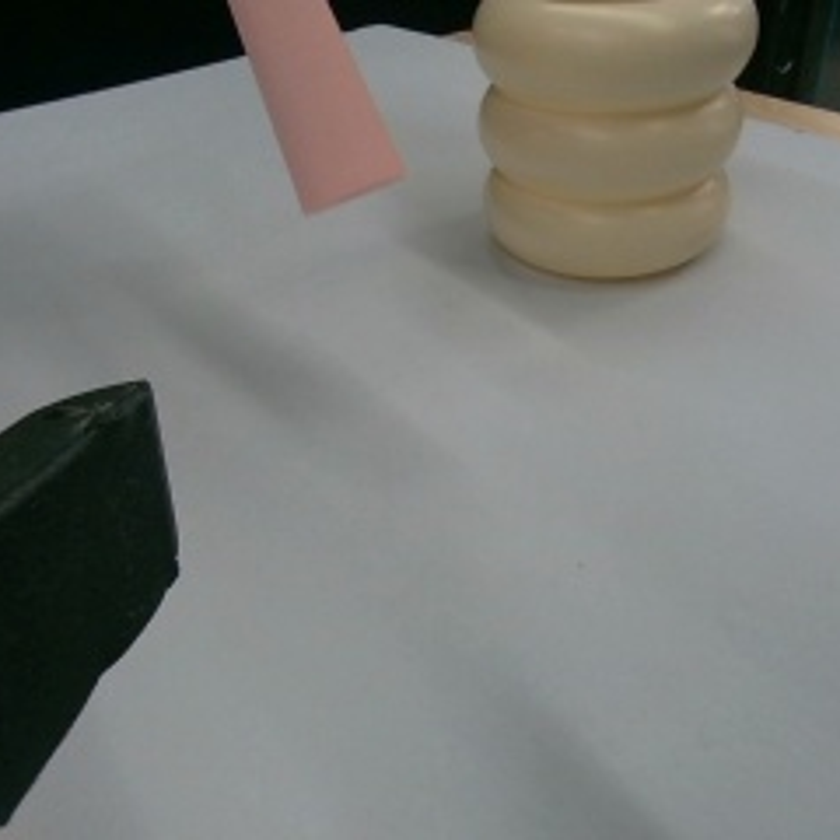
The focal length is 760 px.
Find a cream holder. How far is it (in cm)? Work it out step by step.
Pixel: (610, 113)
Edges: (484, 140), (733, 140)
Size in pixels = 733 - 484 = 249 px
Physical size ≈ 9.2 cm
Depth = focal length × physical size / size in pixels = 760 × 9.2 / 249 = 28.1 cm
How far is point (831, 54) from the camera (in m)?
1.577
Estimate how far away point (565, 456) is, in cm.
22.7
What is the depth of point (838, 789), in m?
0.149
